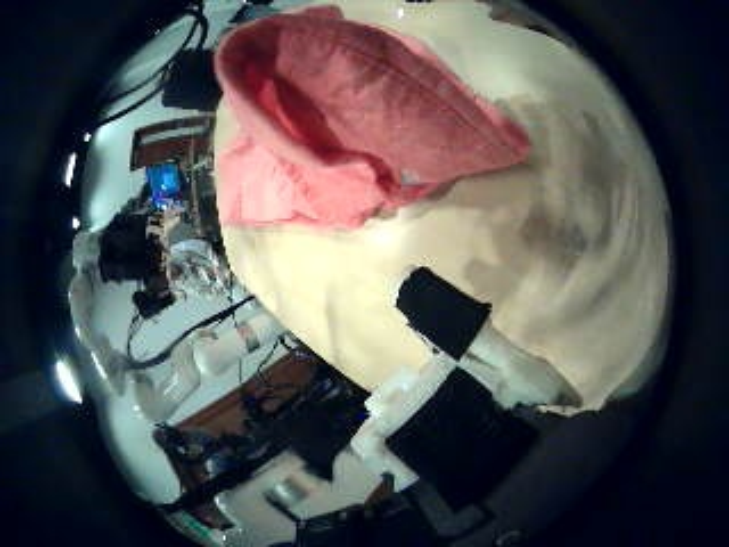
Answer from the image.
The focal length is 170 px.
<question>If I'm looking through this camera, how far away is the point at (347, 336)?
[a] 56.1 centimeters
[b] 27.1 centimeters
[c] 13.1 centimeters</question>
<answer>[b] 27.1 centimeters</answer>
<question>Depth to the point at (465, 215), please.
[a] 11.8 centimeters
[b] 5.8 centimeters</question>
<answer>[a] 11.8 centimeters</answer>
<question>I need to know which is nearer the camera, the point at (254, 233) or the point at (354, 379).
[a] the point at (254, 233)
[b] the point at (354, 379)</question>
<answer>[b] the point at (354, 379)</answer>
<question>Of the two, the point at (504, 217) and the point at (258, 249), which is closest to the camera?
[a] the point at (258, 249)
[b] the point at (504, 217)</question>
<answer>[b] the point at (504, 217)</answer>
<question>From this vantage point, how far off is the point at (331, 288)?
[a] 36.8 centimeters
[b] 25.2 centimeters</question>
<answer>[b] 25.2 centimeters</answer>
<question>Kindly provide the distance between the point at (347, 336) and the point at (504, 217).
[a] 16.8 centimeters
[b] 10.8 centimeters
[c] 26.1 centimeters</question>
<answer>[c] 26.1 centimeters</answer>
